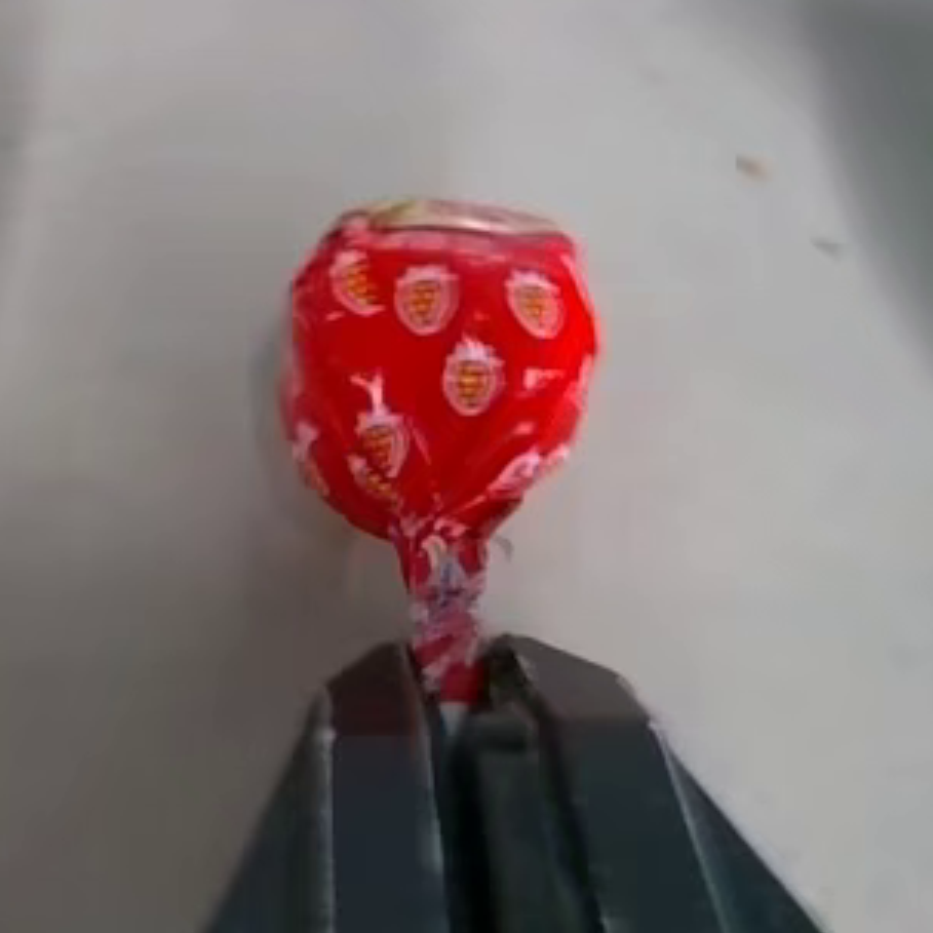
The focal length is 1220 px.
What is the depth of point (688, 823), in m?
0.066
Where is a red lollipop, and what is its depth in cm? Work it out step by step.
Location: (441, 358)
Edges: (288, 377), (539, 478)
Size in pixels = sqrt((539 - 288)**2 + (478 - 377)**2) = 271 px
Real size ~ 2.3 cm
Depth = focal length * real size / size in pixels = 1220 * 2.3 / 271 = 10.4 cm
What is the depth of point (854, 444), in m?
0.118
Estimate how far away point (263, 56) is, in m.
0.137
